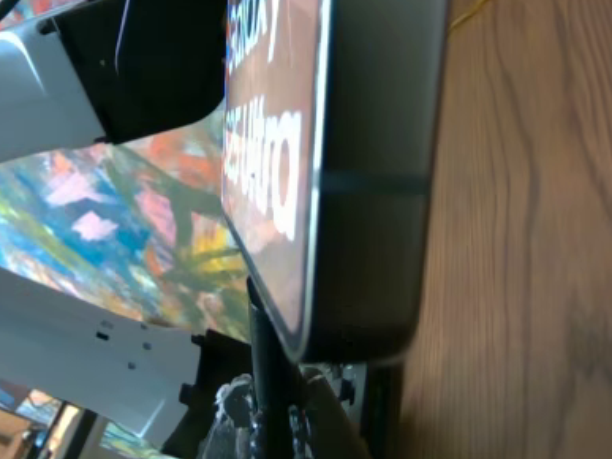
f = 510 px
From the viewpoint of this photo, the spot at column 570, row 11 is 49.6 centimeters away.
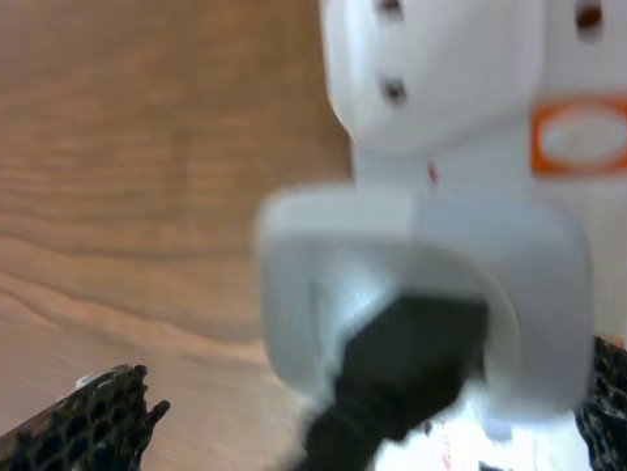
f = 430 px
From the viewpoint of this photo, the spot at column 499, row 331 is 6.8 centimeters away.
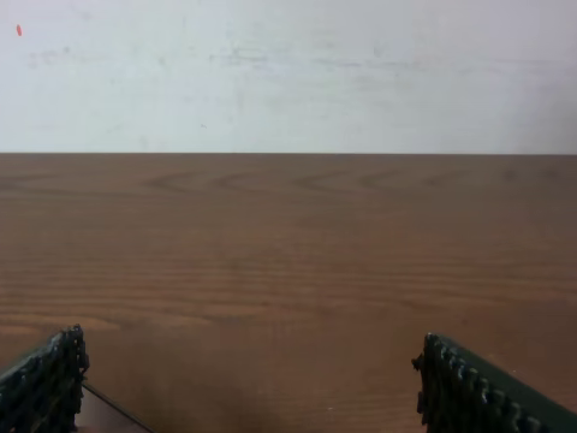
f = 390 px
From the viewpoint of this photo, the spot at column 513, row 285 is 40.4 centimeters away.
